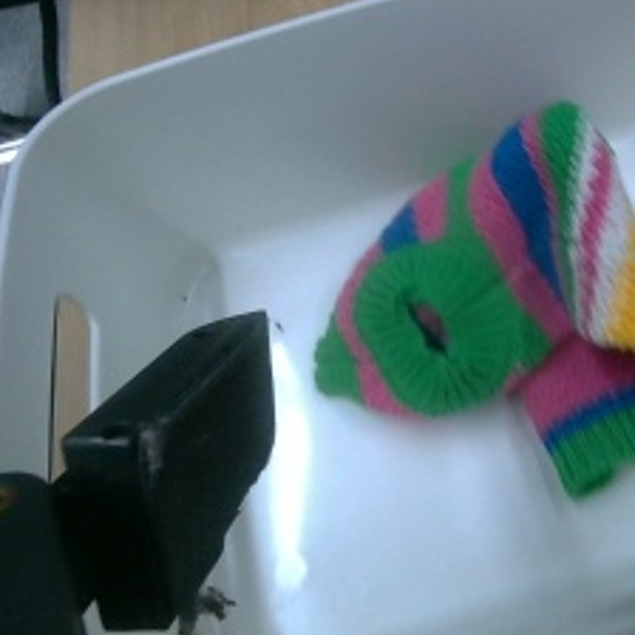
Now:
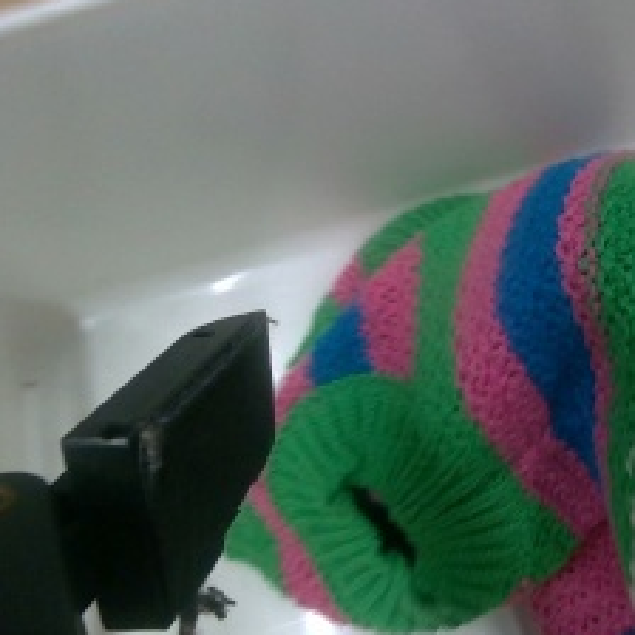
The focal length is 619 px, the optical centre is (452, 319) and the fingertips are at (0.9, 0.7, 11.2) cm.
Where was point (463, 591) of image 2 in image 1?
[482, 362]
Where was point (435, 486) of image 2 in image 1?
[459, 286]
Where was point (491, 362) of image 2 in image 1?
[494, 209]
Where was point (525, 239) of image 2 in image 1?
[507, 145]
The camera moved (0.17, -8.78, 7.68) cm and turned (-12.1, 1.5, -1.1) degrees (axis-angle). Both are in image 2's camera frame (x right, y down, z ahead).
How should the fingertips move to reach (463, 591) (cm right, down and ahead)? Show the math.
Same point in image 1: (482, 362)
Lens distortion: small
Without the rotation = (482, 362) rotated by (12.1, -1.5, 1.1) degrees = (466, 231)
Disparity in y = 231 - 591 = -360 px
Pixels from centre = 231 - 319 = -88 px
Depth = (focal length * move down - pixels from centre * move ahead) / disparity = (619 * (-8.78) - (-88) * 7.68) / (-360) = (-5434.82 - (-675.84)) / (-360) = -4758.98 / (-360) = 13.2 cm
Right of the camera = (x - centre x) * depth / focal length = (463 - 452) * 13.2 / 619 = 0.2 cm
Down from the camera = (y - centre y) * depth / focal length = (591 - 319) * 13.2 / 619 = 5.8 cm
Offset = (right, down, depth) - fingertips = (0.2, 5.8, 13.2) - (0.9, 0.7, 11.2) = (-0.7, 5.1, 2.0) cm
Is that point where the fingertips would close? no
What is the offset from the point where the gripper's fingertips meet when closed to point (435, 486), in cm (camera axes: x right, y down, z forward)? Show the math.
Same point in image 1: (459, 286)
Lens distortion: small
Without the rotation = (459, 286) rotated by (12.1, -1.5, 1.1) degrees = (445, 151)
Disparity in y = 151 - 486 = -335 px
Pixels from centre = 151 - 319 = -168 px
Depth = (focal length * move down - pixels from centre * move ahead) / disparity = (619 * (-8.78) - (-168) * 7.68) / (-335) = (-5434.82 - (-1290.24)) / (-335) = -4144.58 / (-335) = 12.4 cm
Right of the camera = (x - centre x) * depth / focal length = (435 - 452) * 12.4 / 619 = -0.3 cm
Down from the camera = (y - centre y) * depth / focal length = (486 - 319) * 12.4 / 619 = 3.3 cm
Offset = (right, down, depth) - fingertips = (-0.3, 3.3, 12.4) - (0.9, 0.7, 11.2) = (-1.2, 2.6, 1.2) cm
Is that point where the fingertips would close? no
